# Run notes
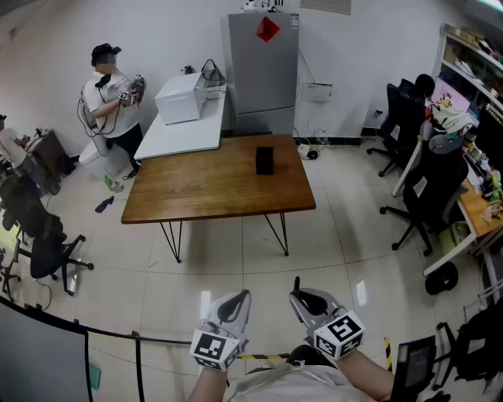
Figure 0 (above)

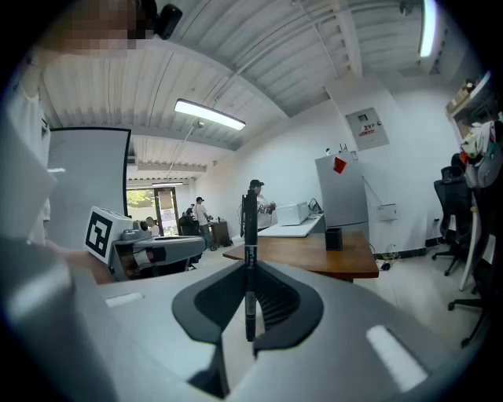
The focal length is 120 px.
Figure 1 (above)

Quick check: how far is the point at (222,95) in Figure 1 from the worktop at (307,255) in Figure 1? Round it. 8 feet.
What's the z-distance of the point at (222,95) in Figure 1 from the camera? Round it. 5 feet.
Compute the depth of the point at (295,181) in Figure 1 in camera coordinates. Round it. 7 feet.
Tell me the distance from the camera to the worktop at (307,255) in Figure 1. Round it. 2 feet.
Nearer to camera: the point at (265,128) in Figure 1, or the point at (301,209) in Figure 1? The point at (301,209) in Figure 1.
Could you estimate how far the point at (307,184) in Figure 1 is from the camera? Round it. 7 feet.
